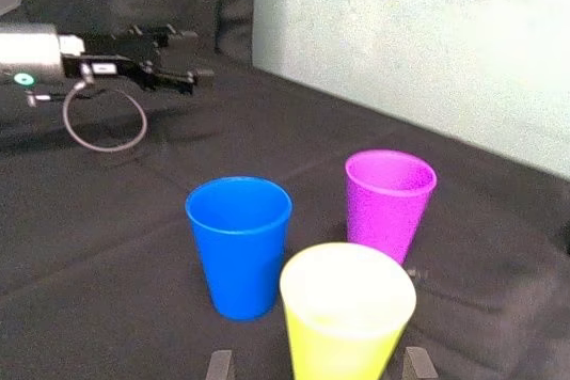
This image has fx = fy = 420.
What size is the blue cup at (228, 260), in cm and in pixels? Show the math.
Physical size ~ 9.3 cm
Endpoints: (219, 312), (244, 176)
Size in pixels = sqrt((244 - 219)**2 + (312 - 176)**2) = 138 px
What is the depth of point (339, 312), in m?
0.23
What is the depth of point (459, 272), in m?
0.34
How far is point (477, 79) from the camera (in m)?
0.77
